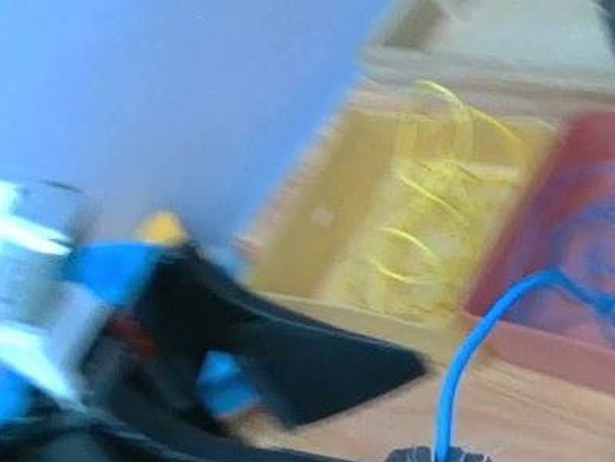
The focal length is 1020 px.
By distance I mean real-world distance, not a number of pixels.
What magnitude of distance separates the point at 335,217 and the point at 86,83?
0.796ft

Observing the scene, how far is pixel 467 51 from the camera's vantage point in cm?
93.0

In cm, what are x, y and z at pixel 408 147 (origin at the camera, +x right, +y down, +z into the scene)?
(8.8, -6.9, 87.1)

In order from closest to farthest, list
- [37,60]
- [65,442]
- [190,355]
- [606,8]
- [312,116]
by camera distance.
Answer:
1. [65,442]
2. [190,355]
3. [606,8]
4. [37,60]
5. [312,116]

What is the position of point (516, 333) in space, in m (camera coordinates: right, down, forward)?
(0.134, 0.065, 0.637)

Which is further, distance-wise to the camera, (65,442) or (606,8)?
(606,8)

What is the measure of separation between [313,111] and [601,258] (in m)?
0.427

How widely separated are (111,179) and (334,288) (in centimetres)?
23.7

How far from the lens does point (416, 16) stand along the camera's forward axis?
0.959m

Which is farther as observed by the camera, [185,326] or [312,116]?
[312,116]

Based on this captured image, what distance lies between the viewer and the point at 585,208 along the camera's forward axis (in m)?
0.732

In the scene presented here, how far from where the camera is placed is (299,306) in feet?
2.518

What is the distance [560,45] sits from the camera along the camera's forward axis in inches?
33.96

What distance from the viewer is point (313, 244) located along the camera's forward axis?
84.2cm

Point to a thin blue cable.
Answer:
[473,342]

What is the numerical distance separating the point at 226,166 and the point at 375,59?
18.5 cm

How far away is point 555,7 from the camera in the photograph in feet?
2.942

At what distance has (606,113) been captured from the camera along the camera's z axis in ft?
2.320
